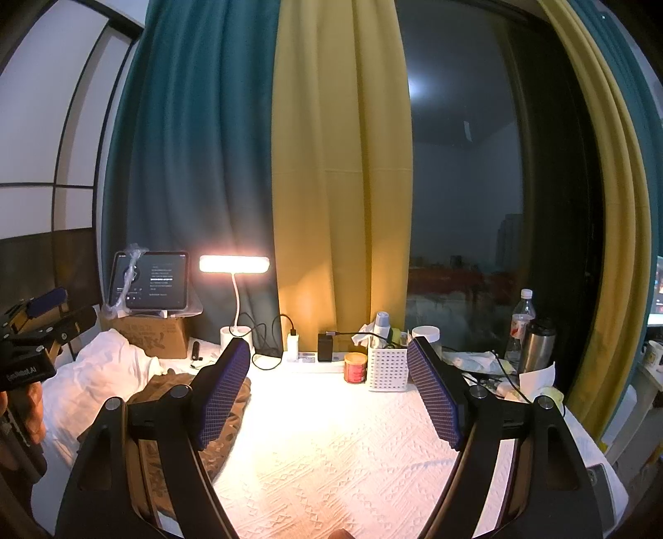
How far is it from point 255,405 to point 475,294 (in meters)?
0.78

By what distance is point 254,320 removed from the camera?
684 millimetres

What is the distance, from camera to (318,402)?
49.7cm

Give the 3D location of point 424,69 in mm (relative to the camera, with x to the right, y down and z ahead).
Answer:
(341, -716, 654)

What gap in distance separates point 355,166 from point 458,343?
27.68 inches

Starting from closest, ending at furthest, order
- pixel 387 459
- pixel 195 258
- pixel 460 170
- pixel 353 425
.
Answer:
1. pixel 387 459
2. pixel 353 425
3. pixel 195 258
4. pixel 460 170

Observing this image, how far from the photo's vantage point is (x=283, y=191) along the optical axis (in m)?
0.57

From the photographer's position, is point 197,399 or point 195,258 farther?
point 195,258

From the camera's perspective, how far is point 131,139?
58.2 cm

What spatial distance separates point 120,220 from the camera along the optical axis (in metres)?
0.61

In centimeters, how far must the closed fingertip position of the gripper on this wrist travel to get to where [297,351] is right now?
53.9

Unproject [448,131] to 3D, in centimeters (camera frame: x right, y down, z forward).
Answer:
(41.3, -47.6, 71.3)

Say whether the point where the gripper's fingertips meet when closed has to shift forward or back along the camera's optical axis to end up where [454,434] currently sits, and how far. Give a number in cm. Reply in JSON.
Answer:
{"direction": "back", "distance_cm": 7.0}

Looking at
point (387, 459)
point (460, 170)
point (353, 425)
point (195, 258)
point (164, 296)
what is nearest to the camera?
point (387, 459)

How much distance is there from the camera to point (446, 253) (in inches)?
31.13

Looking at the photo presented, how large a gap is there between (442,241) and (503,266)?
302mm

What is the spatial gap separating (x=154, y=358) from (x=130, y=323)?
12.5 centimetres

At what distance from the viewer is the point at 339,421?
0.44 m

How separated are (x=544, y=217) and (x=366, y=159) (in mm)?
765

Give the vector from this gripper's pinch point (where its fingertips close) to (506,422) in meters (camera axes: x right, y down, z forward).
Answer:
(0.056, 0.012, -0.073)

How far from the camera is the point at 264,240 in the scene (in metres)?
0.62

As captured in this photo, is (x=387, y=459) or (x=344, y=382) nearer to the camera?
(x=387, y=459)

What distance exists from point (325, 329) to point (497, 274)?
650mm

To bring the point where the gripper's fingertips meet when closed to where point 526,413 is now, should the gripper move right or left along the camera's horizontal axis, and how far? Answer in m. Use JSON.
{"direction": "right", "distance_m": 0.067}

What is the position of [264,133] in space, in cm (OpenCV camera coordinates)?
(-16.0, -34.6, 56.8)

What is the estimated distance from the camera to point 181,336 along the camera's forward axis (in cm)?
58.5
